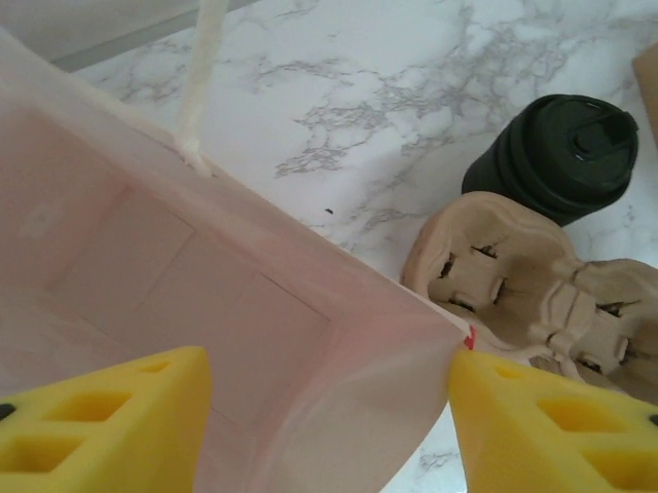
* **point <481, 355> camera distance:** 8.6 cm
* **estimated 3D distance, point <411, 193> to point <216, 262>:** 18.2 cm
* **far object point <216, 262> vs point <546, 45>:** point <546, 45>
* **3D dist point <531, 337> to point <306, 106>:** 26.8 cm
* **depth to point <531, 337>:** 27.5 cm
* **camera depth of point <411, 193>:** 36.5 cm
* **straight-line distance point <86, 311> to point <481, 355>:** 33.1 cm
